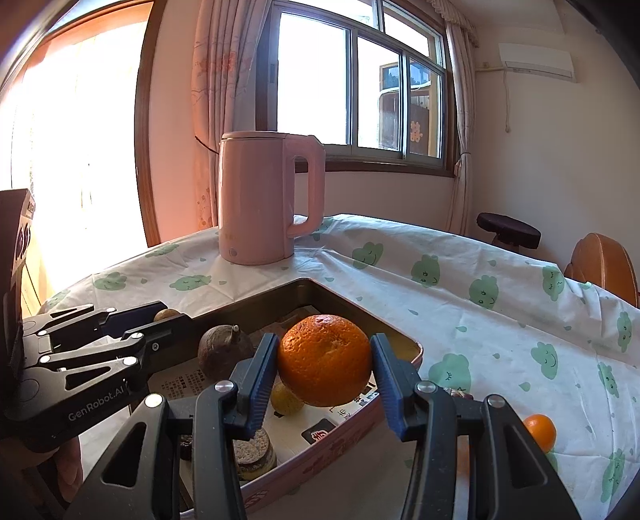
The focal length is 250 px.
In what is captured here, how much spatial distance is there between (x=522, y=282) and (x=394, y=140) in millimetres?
1645

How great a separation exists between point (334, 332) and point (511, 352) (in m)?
0.232

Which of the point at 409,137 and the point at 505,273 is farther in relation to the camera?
the point at 409,137

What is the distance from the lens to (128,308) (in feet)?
0.850

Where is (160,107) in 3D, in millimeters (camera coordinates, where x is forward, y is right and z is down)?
(644, -650, -671)

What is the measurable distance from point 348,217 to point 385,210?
1246 mm

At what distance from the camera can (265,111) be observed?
91.0cm

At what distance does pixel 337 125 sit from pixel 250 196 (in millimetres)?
1193

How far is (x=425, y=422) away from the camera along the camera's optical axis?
0.203 ft

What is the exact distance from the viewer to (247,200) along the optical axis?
352 millimetres

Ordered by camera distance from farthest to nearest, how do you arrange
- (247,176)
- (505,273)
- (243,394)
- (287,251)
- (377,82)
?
(377,82) → (287,251) → (247,176) → (505,273) → (243,394)

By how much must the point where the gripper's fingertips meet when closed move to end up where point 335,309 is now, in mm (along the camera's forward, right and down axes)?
(111, 11, -3)

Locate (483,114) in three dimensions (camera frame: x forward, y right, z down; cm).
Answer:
(159.4, 154.8, -155.4)

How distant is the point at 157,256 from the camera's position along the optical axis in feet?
1.178

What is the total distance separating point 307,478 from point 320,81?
1543 mm

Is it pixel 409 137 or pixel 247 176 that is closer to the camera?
pixel 247 176

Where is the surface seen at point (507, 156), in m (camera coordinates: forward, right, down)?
(1.605, 1.715, -1.109)

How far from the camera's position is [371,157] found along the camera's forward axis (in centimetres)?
143.0

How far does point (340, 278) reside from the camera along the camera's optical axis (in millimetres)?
343

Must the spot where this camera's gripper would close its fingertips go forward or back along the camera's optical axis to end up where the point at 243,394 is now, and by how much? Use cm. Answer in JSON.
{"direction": "back", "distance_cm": 5.7}

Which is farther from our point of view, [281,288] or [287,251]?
[287,251]

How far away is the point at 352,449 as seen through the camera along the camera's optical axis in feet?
0.447

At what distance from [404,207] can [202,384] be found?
1.761 metres

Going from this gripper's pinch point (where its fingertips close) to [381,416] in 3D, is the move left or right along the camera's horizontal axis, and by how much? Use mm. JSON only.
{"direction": "right", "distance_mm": 40}

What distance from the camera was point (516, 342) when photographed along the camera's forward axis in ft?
0.709

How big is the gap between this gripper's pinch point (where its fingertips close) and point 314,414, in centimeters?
7.4

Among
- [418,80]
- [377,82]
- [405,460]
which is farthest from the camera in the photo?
[418,80]
